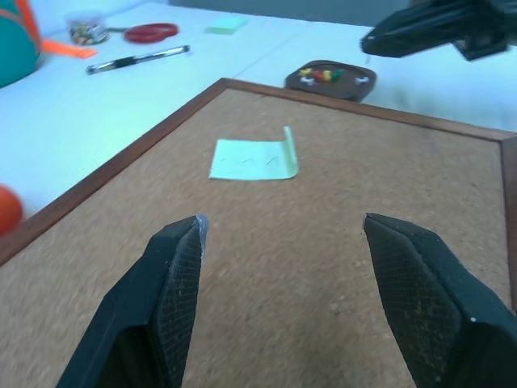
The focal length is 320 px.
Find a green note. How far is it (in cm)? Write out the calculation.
Pixel: (239, 159)
Edge pixels: (211, 166), (295, 151)
Apparent size = √((295 − 211)² + (166 − 151)²) = 85 px
Actual size ≈ 6.6 cm
Distance = focal length × actual size ÷ apparent size = 320 × 6.6 ÷ 85 = 24.8 cm
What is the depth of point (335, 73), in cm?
36.4
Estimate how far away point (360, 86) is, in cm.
34.2
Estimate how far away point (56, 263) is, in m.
0.182
